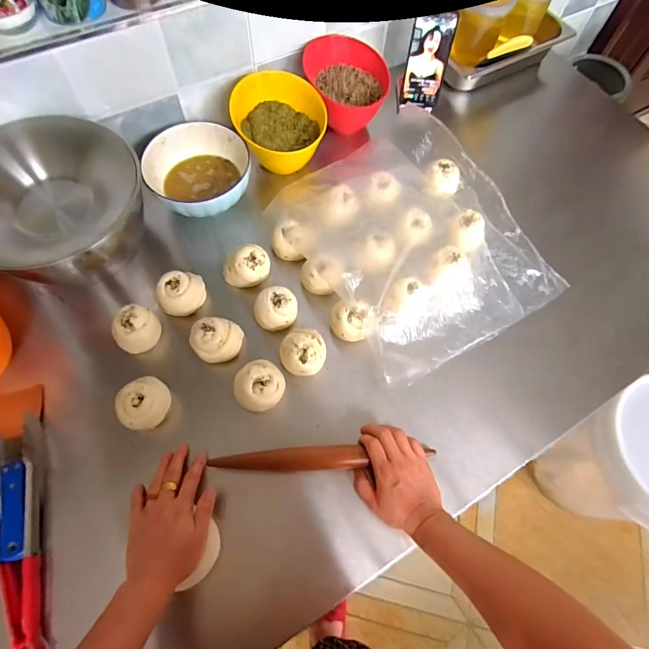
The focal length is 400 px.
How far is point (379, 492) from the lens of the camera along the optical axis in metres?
0.516

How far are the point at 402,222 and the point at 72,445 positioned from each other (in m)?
0.693

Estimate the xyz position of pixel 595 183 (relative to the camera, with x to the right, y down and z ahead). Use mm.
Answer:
(674, -352, 999)

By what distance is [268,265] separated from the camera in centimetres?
65.9

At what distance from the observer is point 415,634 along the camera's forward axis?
1096 millimetres

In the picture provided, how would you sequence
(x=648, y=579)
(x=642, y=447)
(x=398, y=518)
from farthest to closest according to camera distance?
(x=648, y=579) > (x=642, y=447) > (x=398, y=518)

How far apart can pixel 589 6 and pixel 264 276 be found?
3.892ft

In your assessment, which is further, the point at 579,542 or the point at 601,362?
the point at 579,542

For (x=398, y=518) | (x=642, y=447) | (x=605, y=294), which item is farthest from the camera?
(x=642, y=447)

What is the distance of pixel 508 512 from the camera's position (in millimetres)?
1251

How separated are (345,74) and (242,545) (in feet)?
3.394

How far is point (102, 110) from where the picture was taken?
66.1 cm

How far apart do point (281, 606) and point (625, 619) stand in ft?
3.308

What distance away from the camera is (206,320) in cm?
58.3

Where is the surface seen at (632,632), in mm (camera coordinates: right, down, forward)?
(866, 866, 1131)

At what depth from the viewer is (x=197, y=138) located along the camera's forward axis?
0.721 meters

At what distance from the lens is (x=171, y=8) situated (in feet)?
2.026

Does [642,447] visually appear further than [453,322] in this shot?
Yes

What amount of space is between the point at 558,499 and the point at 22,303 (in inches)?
58.33

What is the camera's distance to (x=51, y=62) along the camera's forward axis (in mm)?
568

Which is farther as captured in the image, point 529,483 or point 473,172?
point 529,483

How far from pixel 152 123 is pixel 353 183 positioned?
39.0 centimetres

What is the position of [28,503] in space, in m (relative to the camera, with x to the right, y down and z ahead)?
(-0.370, 0.224, 0.503)
